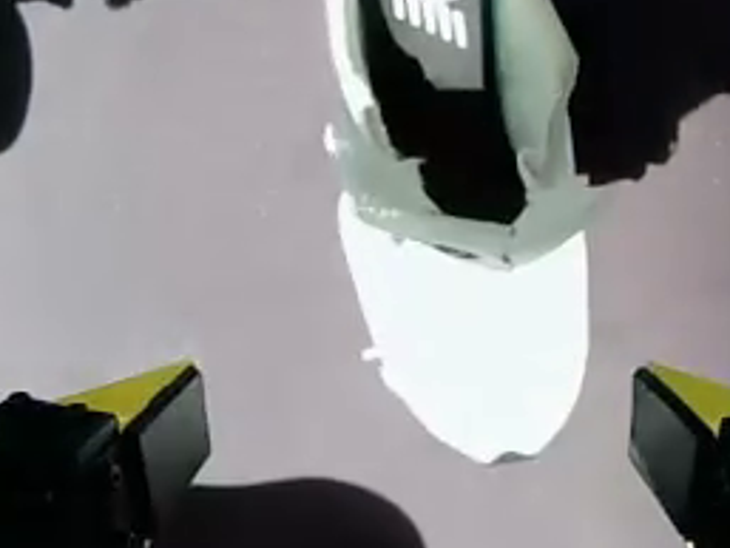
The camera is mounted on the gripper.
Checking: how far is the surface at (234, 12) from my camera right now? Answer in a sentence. The z-distance from the camera to the surface at (234, 12) is 11.3 in.
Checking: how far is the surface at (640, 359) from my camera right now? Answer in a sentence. The z-distance from the camera to the surface at (640, 359) is 11.7 in.
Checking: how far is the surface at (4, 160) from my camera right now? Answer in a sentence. The z-distance from the camera to the surface at (4, 160) is 12.9 in.
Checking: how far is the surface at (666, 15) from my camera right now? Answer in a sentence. The z-distance from the camera to the surface at (666, 15) is 10.1 in.
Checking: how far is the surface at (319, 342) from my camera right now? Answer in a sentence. The z-distance from the camera to the surface at (319, 342) is 12.6 in.
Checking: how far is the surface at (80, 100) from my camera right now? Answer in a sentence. The z-distance from the camera to the surface at (80, 100) is 12.3 in.
